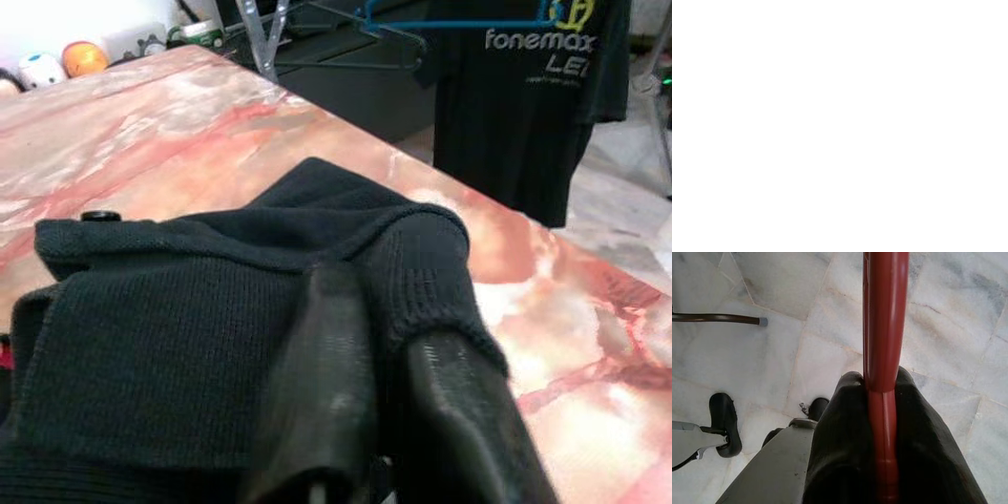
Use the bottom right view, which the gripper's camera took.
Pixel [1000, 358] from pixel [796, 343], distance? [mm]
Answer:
630 millimetres.
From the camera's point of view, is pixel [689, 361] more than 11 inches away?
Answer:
Yes.
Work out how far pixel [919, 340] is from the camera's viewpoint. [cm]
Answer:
65.3 centimetres.
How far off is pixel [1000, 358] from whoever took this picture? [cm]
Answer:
65.9 centimetres.
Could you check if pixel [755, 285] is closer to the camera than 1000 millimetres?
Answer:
Yes.
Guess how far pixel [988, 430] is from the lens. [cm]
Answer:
65.5 centimetres.
